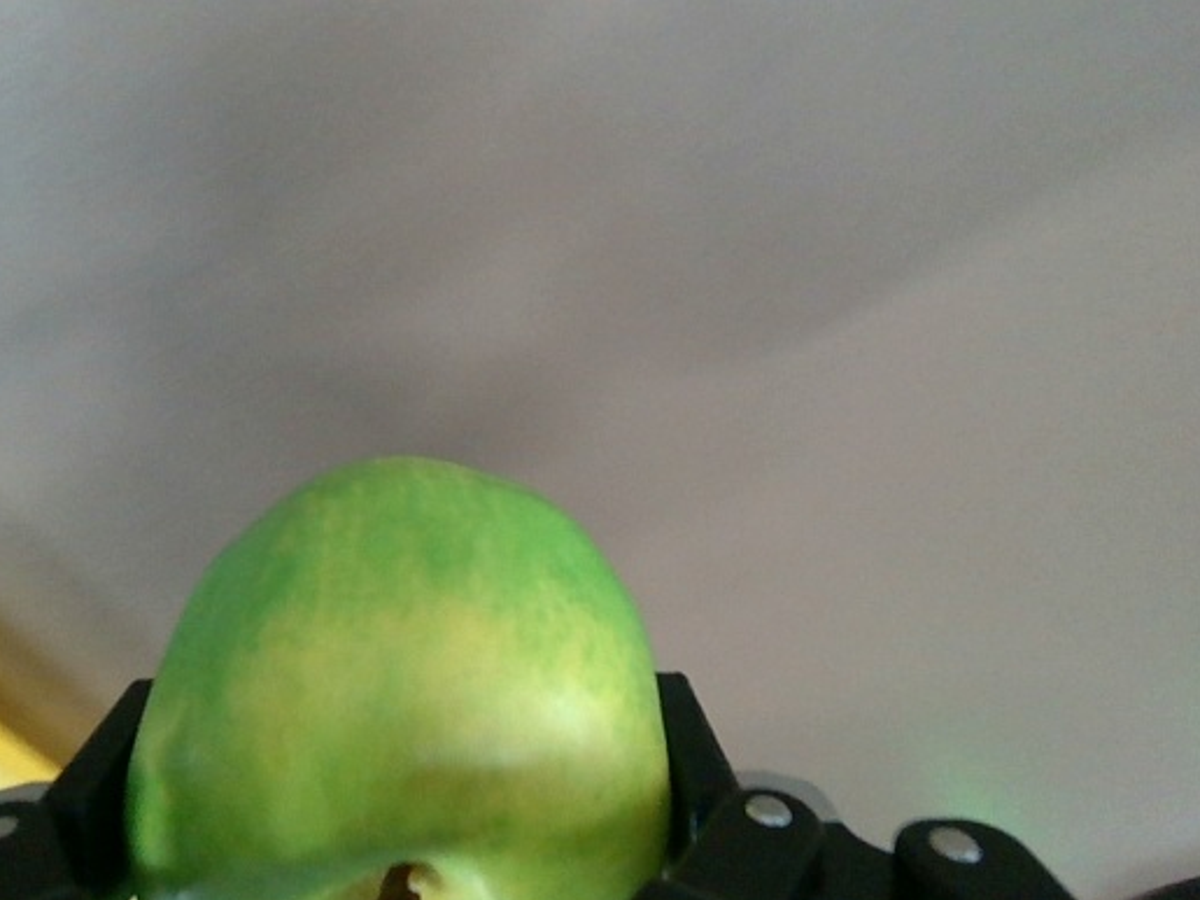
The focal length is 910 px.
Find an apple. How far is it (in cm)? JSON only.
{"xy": [399, 733], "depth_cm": 10.2}
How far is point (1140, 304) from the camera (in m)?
0.251
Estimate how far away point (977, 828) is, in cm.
10.0
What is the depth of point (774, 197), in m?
0.231
